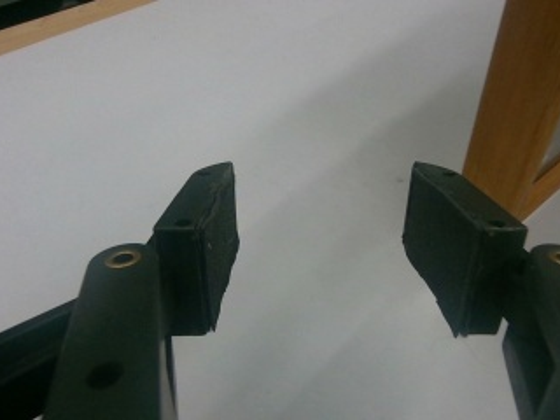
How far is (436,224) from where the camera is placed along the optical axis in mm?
92

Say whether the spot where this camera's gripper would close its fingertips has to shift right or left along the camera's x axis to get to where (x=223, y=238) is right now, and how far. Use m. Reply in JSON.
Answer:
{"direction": "left", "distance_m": 0.024}

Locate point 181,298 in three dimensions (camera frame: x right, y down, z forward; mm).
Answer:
(-21, 19, 83)

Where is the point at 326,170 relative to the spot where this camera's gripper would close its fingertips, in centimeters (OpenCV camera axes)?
(1.7, -1.8, 11.1)

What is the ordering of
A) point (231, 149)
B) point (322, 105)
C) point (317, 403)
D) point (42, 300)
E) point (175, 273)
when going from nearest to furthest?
point (175, 273), point (317, 403), point (42, 300), point (231, 149), point (322, 105)

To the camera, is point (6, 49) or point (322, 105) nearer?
point (322, 105)

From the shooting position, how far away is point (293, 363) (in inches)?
5.93

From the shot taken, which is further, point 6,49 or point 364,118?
point 6,49

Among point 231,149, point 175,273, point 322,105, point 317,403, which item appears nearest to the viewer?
point 175,273

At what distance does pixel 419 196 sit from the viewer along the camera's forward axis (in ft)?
0.33

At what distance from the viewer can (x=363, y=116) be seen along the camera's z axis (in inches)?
9.81

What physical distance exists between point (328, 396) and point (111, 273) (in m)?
0.10

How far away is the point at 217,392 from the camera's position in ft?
0.47

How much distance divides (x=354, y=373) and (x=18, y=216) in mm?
185

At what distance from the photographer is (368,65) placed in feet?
0.94

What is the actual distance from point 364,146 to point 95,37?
25.0 centimetres

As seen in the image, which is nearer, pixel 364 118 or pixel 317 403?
pixel 317 403

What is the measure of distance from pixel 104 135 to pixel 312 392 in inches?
7.72

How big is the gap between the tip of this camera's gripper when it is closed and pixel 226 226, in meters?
0.03

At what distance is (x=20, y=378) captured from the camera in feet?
0.22

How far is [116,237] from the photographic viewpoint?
19.2cm

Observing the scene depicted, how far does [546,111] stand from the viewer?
0.13 m

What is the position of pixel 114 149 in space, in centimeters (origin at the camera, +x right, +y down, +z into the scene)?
(-10.0, -3.7, 23.4)

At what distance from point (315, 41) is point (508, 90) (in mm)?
209

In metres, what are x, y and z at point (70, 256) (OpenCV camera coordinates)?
(-0.100, 0.022, 0.186)

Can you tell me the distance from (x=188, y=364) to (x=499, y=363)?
0.409ft

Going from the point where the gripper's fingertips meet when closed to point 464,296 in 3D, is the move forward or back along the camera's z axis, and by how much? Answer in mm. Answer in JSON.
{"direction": "back", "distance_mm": 26}
